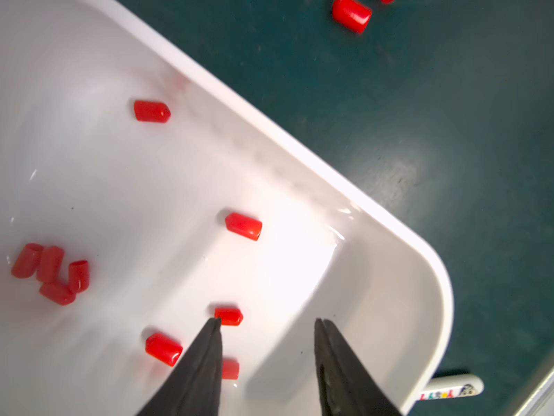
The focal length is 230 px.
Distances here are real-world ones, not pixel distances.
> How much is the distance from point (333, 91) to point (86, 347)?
21.9 centimetres
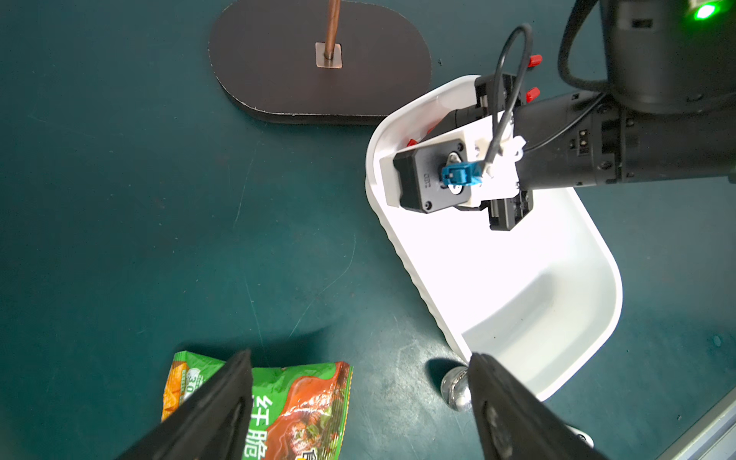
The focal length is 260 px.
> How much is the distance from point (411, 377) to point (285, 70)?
29.7 centimetres
